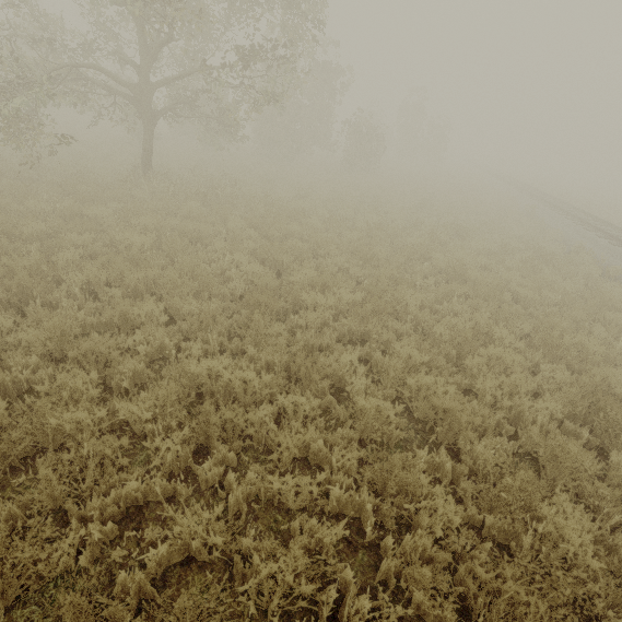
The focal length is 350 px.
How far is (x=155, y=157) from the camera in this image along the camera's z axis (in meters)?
18.7

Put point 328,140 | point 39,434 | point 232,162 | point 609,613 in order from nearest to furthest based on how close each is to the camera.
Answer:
point 609,613 → point 39,434 → point 232,162 → point 328,140

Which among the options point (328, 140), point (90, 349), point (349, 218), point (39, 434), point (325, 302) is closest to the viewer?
point (39, 434)

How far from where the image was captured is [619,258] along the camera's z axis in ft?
42.5

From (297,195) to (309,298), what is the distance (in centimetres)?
954

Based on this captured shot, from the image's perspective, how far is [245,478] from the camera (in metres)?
3.84

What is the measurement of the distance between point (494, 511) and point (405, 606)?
1413 millimetres

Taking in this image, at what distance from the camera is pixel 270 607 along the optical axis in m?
2.78

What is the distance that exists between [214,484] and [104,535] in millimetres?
1034

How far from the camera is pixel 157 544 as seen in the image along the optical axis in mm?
3166

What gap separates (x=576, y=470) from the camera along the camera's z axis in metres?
4.23

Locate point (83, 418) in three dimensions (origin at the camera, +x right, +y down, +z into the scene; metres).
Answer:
(-2.35, 1.11, 3.62)

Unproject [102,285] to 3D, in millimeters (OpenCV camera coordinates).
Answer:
(-3763, -458, 6297)

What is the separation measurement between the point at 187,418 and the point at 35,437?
4.85 feet

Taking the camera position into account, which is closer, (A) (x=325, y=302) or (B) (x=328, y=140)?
(A) (x=325, y=302)

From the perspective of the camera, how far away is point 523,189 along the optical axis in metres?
27.3

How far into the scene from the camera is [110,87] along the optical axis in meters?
12.6

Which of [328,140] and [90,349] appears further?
[328,140]

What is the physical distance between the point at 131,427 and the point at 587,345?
25.0 ft

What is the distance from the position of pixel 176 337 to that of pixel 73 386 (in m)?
1.63

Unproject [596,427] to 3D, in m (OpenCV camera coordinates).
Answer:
(4.18, 1.71, 5.14)

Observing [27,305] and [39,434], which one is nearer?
[39,434]

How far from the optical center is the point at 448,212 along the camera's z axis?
1503cm
